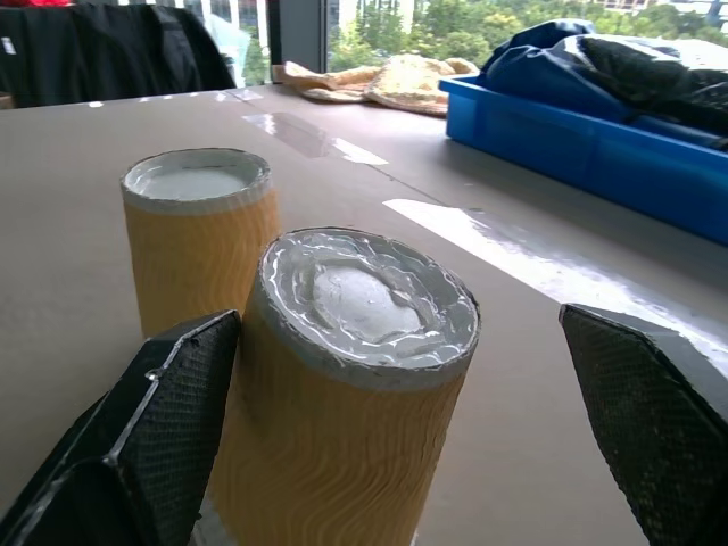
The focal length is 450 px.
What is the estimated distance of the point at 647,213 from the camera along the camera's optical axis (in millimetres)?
345

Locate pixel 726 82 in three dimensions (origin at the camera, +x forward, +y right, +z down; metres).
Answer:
(0.321, 0.267, -0.138)

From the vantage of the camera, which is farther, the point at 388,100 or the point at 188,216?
the point at 388,100

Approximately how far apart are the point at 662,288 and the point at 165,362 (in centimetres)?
27.2

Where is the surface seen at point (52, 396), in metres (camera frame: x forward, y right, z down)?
(0.169, -0.116, 0.047)

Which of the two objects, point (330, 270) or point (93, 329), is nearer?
point (330, 270)

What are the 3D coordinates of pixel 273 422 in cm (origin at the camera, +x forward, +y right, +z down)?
(9.0, -1.7, 3.0)

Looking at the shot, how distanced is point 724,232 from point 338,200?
27.0 cm

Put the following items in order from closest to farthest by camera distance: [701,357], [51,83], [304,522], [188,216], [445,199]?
[701,357]
[304,522]
[188,216]
[445,199]
[51,83]

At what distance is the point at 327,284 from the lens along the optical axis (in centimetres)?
9.9

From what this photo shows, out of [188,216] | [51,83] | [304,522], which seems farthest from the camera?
[51,83]

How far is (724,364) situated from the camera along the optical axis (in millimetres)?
205

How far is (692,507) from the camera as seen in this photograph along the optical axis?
2.39 inches

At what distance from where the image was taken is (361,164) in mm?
403

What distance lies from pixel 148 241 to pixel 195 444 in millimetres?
90

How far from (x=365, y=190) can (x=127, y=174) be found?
0.228 m

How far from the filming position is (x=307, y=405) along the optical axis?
0.085 m

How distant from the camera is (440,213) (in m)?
0.327

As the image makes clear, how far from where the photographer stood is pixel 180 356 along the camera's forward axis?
2.84 inches

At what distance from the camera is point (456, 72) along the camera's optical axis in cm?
60.2

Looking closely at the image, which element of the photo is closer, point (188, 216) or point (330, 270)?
point (330, 270)

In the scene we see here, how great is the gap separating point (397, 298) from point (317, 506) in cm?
4.7

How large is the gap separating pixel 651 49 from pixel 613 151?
89mm
